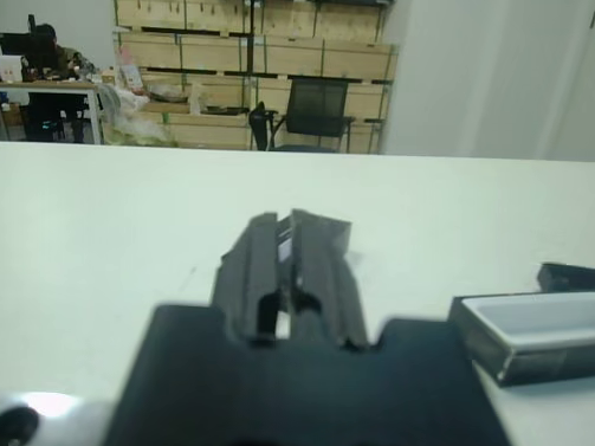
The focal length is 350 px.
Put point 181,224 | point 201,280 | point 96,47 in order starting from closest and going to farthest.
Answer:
point 201,280
point 181,224
point 96,47

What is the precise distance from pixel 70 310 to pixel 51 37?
11.639 ft

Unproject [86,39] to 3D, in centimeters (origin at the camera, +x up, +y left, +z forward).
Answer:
(160.0, 183.9, 306.8)

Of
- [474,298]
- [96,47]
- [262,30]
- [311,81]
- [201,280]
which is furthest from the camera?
[96,47]

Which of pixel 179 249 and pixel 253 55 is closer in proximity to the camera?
pixel 179 249

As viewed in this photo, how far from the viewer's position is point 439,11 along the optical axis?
2385 mm

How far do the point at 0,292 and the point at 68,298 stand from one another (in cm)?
4.4

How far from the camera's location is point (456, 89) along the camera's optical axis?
253.6cm

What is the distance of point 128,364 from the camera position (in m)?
0.16

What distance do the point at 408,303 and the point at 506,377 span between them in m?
0.07

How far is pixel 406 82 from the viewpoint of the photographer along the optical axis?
2516 millimetres

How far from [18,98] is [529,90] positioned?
4.24 m

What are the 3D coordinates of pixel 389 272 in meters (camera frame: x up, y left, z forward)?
(-0.038, -0.070, 0.265)

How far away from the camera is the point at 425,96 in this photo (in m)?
2.54

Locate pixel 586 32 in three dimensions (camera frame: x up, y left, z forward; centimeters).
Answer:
(126.2, -191.3, 243.7)

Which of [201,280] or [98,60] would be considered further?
[98,60]

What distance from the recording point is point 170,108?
239.7 cm

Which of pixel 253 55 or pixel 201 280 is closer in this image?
pixel 201 280

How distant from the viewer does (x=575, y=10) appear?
94.16 inches

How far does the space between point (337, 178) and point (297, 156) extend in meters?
0.15

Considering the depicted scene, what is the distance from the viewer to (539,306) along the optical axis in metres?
0.20

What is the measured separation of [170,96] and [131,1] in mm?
648

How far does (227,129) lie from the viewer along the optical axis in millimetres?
2428
